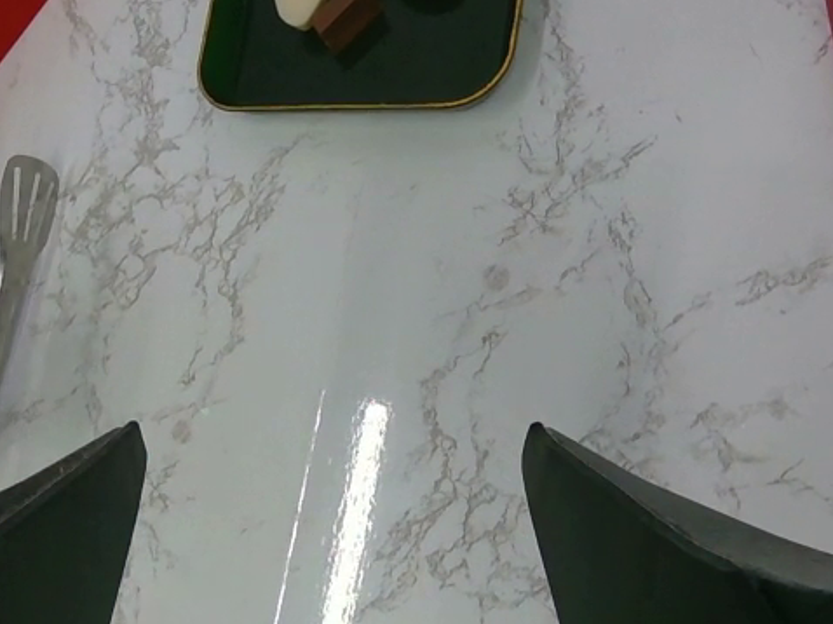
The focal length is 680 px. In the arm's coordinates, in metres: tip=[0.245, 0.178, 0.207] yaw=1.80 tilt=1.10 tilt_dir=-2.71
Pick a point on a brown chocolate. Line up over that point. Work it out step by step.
Brown chocolate: pixel (351, 9)
Going straight down, the gripper lands at: (485, 464)
Gap right in the picture ≈ -0.055 m
Gap up in the picture ≈ 0.242 m
Picture right, in the arm's axes = (cos(yaw), sin(yaw)) = (cos(1.80), sin(1.80)) = (-0.227, 0.974)
Picture up, in the arm's axes = (-sin(yaw), cos(yaw)) = (-0.974, -0.227)
Move = gap right × picture right + gap up × picture up = -0.055 × (-0.227, 0.974) + 0.242 × (-0.974, -0.227) = (-0.223, -0.109) m
Target = tip + move = (0.245, 0.178) + (-0.223, -0.109) = (0.022, 0.069) m
Length of the move = √((-0.223)² + (-0.109)²) = 0.248 m
Already lined up (within 0.02 m)? 0.248 ≥ 0.02, so no
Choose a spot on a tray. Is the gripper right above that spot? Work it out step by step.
Tray: pixel (440, 51)
Going straight down, the gripper lands at: (485, 464)
Gap right in the picture ≈ -0.012 m
Gap up in the picture ≈ 0.217 m
Picture right, in the arm's axes = (cos(yaw), sin(yaw)) = (cos(1.80), sin(1.80)) = (-0.227, 0.974)
Picture up, in the arm's axes = (-sin(yaw), cos(yaw)) = (-0.974, -0.227)
Move = gap right × picture right + gap up × picture up = -0.012 × (-0.227, 0.974) + 0.217 × (-0.974, -0.227) = (-0.209, -0.061) m
Target = tip + move = (0.245, 0.178) + (-0.209, -0.061) = (0.036, 0.117) m
Length of the move = √((-0.209)² + (-0.061)²) = 0.218 m
Lined up (within 0.02 m)? 0.218 ≥ 0.02, so no
